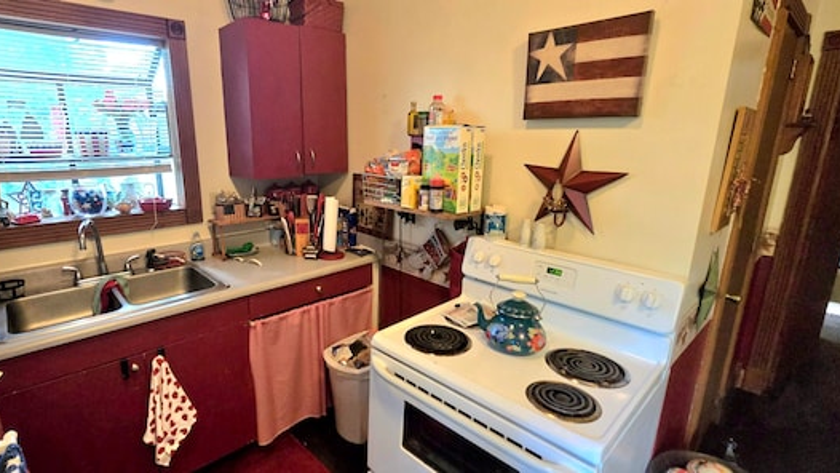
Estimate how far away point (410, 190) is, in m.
1.621
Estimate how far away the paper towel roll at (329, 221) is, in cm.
212.1
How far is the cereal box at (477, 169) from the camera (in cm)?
154.2
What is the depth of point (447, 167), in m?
1.498
